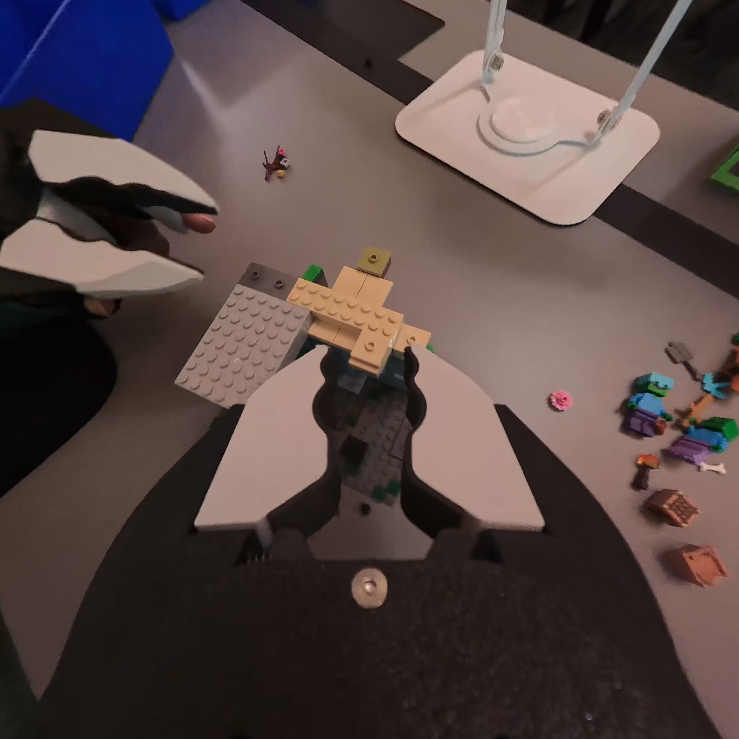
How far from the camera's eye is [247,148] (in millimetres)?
350

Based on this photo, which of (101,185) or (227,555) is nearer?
(227,555)

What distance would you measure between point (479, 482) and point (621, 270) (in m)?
0.29

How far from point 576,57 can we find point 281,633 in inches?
21.62

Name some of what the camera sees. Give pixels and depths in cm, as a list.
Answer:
- pink flower (561, 400): 22.9 cm
- olive stud block (373, 262): 18.2 cm
- grey worktop (480, 259): 27.9 cm
- light grey studded plate (244, 340): 16.7 cm

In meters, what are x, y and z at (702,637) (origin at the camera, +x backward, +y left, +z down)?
(-0.186, -0.199, 0.160)

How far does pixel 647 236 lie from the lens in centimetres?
27.2

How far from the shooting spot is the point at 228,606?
1.86 inches

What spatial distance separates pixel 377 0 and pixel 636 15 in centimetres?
194.7

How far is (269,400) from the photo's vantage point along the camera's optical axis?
0.311 ft

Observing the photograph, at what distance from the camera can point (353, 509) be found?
0.23 m

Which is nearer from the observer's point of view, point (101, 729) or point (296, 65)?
point (101, 729)

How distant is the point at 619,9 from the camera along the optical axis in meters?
1.45

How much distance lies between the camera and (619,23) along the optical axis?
1.42 m

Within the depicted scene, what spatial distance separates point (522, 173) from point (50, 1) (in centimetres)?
61.2

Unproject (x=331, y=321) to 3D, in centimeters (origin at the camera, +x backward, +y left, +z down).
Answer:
(-17.0, 2.1, -2.6)

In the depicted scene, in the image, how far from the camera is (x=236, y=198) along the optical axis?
0.33 meters

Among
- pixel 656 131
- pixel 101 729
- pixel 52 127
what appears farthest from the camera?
pixel 656 131
